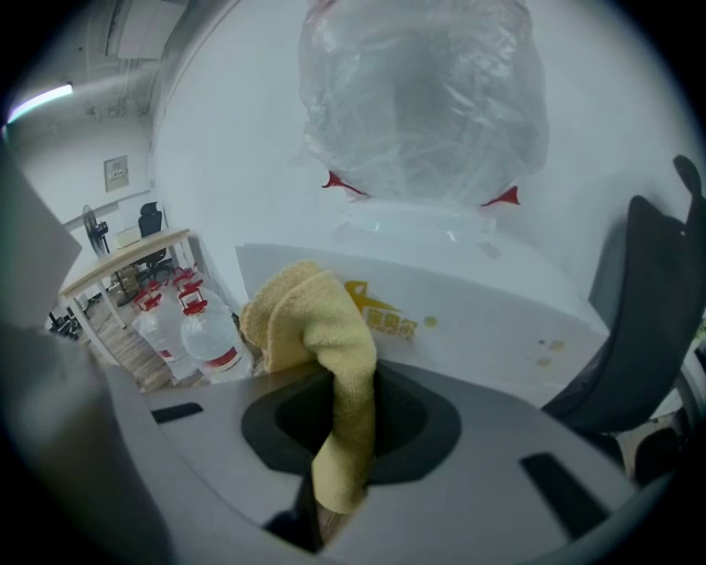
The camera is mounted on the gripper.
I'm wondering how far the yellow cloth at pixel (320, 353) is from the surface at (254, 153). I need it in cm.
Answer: 63.0cm
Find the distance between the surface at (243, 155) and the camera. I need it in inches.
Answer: 17.2in
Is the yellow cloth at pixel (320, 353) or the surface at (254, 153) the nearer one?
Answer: the yellow cloth at pixel (320, 353)
